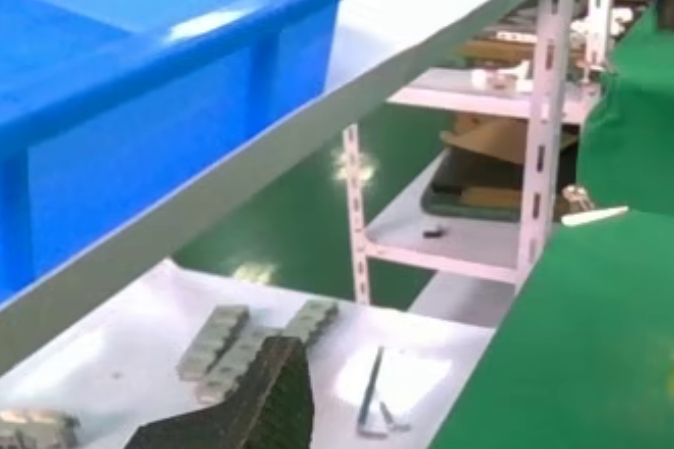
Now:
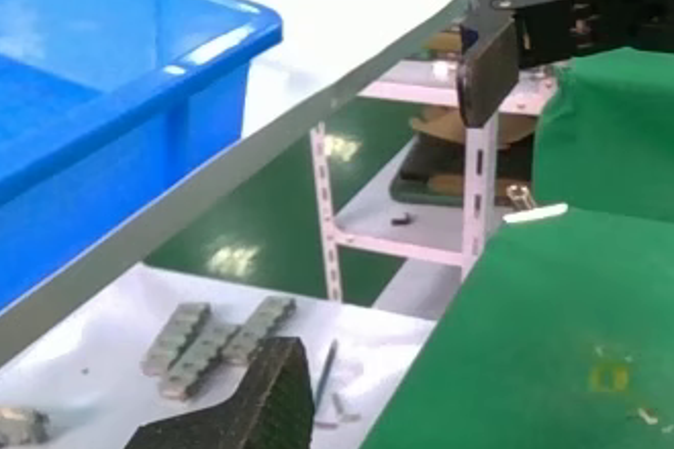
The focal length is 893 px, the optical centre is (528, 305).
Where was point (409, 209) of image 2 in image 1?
[441, 221]
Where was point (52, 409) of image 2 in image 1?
[82, 413]
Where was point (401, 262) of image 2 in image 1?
[431, 275]
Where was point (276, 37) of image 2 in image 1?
out of view
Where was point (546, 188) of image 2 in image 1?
[598, 194]
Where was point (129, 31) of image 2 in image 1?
out of view
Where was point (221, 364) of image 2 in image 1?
hidden
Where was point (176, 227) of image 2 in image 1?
[255, 188]
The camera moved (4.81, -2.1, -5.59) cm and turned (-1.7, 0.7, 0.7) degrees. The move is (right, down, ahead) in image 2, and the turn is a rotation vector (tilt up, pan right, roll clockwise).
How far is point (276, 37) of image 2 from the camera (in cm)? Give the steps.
In image 1: out of view, so can't triangulate
Estimated depth ≈ 44.0 cm
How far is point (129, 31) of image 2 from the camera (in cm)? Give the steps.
In image 1: out of view, so can't triangulate
Estimated depth ≈ 45.2 cm
